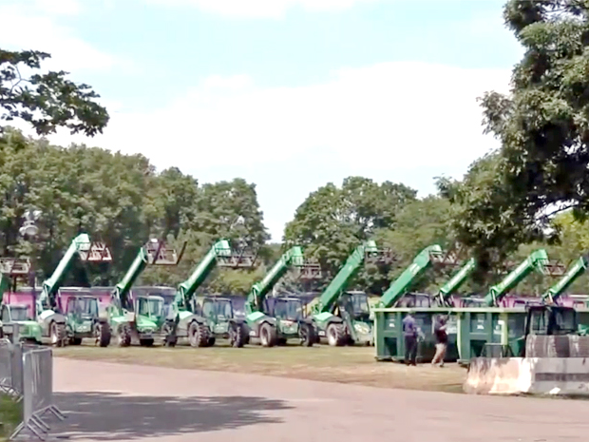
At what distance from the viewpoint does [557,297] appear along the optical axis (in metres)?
54.0

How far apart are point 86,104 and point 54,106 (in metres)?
0.56

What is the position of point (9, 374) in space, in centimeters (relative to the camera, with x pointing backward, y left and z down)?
(-2190, 480, 259)

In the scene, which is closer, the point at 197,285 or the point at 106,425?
the point at 106,425

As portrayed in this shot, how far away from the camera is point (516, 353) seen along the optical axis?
99.0 ft

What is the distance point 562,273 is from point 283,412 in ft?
110

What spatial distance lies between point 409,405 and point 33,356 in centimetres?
763

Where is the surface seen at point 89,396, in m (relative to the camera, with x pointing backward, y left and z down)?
(-25.47, 4.01, 3.44)

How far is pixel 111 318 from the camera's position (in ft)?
171

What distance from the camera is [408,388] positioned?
28006 mm

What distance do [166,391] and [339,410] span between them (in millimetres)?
6467

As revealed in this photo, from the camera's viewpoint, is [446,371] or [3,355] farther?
[446,371]

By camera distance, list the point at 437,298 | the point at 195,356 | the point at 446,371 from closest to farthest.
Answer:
the point at 446,371 < the point at 195,356 < the point at 437,298

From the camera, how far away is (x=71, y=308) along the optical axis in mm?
53291

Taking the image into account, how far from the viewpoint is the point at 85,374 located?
3372cm

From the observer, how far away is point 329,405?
2295 centimetres

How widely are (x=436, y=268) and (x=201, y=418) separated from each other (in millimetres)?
29962

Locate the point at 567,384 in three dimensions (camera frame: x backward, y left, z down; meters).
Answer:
(-25.22, -5.32, 3.18)

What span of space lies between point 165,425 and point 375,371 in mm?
14786

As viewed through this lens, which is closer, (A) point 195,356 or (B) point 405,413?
(B) point 405,413

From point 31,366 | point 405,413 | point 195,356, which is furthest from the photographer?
point 195,356

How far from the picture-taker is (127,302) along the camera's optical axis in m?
53.3

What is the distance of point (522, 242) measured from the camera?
26.3 m
